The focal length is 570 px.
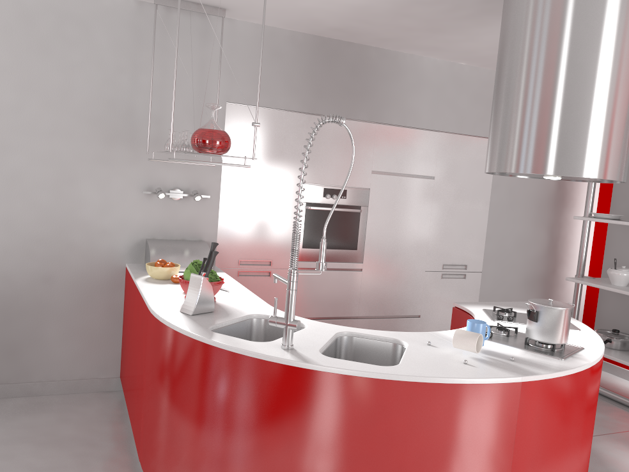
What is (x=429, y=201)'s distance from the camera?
4.72m

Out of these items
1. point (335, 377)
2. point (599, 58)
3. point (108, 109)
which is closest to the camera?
point (335, 377)

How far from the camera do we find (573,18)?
7.98 feet

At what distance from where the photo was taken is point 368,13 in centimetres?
353

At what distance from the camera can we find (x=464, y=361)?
2.21 meters

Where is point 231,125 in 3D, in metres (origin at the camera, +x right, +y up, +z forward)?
(-0.58, 0.78, 3.99)

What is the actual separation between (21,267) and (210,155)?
1.55 metres

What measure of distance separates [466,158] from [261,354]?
3.27 metres

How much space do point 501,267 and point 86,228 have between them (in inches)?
137

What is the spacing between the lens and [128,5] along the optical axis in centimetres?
363

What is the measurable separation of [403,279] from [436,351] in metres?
2.37

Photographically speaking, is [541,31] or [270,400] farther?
[541,31]

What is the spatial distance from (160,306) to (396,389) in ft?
4.16

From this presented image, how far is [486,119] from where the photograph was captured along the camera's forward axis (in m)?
4.84

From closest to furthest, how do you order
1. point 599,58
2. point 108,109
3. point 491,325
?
point 599,58 → point 491,325 → point 108,109

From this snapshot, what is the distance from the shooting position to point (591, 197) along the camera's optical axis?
4801 mm

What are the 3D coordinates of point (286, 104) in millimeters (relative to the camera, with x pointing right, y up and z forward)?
(-207, 957, 4127)

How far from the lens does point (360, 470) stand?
6.72 feet

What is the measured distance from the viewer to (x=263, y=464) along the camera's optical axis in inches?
84.2

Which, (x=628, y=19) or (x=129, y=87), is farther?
(x=129, y=87)

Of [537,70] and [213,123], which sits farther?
[213,123]

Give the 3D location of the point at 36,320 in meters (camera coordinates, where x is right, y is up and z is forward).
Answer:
(-1.79, -0.54, 3.64)

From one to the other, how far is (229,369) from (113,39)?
8.11 ft
